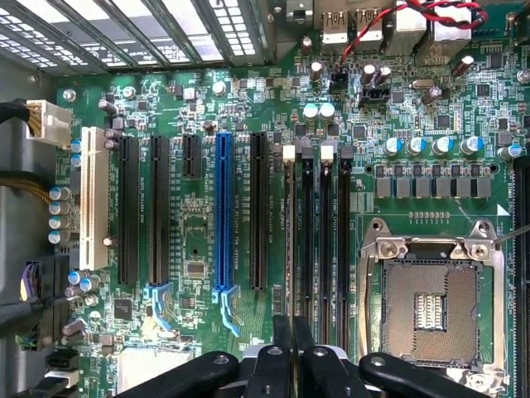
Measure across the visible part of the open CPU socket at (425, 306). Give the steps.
Real size ≈ 7.7 cm
Endpoints: (359, 306), (503, 307)
Size in the image = √((503 − 359)² + (307 − 306)²) = 144 px
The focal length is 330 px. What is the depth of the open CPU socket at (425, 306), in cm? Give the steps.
Distance = focal length × real size ÷ size in the image = 330 × 7.7 ÷ 144 = 17.6 cm
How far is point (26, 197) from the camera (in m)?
0.198
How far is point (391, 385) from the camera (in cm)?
8.6
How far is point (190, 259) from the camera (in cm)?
20.1
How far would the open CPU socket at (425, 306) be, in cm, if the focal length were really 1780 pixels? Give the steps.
Distance = focal length × real size ÷ size in the image = 1780 × 7.7 ÷ 144 = 95.2 cm
